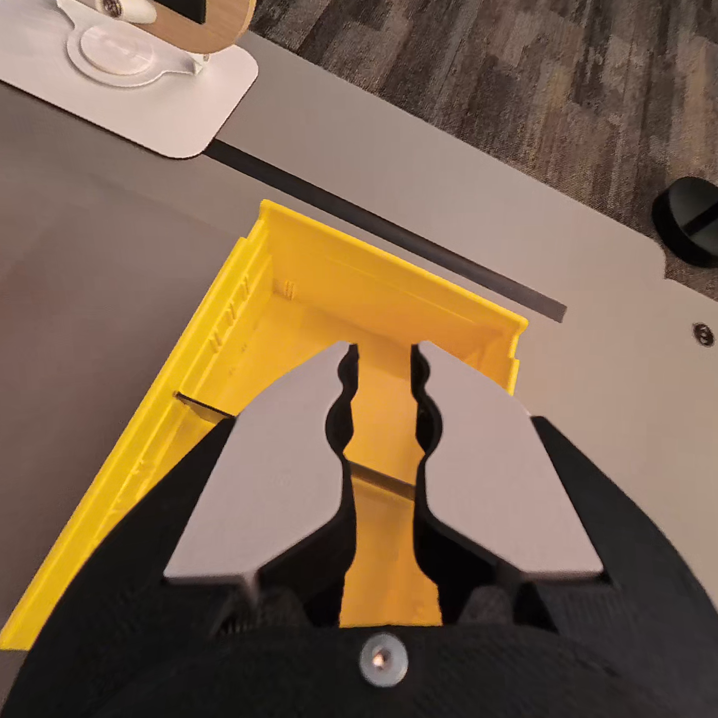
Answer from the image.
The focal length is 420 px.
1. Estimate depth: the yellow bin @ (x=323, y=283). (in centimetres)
35.1 cm
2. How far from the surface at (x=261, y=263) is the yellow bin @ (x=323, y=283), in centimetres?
5.2 cm
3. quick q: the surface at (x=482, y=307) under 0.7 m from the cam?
yes
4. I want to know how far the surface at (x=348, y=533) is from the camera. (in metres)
0.075 m
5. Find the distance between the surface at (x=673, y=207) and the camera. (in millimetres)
1507 mm
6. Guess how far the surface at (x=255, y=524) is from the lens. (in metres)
0.072 m
